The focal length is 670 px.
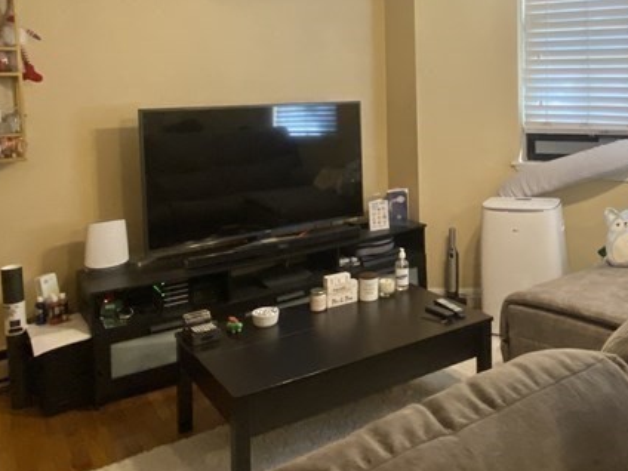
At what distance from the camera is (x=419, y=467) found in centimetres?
83

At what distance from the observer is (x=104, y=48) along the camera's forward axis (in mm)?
3391

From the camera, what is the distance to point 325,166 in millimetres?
3659

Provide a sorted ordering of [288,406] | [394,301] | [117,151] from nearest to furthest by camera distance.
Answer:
[288,406]
[394,301]
[117,151]

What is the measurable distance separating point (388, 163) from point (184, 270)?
5.03 ft

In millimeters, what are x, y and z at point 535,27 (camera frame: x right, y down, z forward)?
(1302, -1223, 3644)

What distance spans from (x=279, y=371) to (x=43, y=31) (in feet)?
6.54

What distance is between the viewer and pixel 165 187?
3.31m

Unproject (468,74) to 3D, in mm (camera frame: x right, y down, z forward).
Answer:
(928, -962, 3807)

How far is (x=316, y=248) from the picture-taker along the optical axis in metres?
3.53

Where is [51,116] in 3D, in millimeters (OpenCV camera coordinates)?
(-1195, -590, 3366)

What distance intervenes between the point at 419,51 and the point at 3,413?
2.65 metres

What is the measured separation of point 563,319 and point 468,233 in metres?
1.47

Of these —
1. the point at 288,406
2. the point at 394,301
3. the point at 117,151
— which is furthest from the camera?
the point at 117,151

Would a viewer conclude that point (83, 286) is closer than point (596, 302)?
No

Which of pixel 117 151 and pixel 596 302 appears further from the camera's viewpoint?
pixel 117 151

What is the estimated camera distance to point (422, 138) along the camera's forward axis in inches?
154

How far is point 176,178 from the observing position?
10.9 ft

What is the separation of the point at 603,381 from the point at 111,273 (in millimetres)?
2644

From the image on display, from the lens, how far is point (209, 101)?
3682 millimetres

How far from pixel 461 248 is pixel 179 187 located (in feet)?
5.54

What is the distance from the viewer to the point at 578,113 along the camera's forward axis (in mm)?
3597
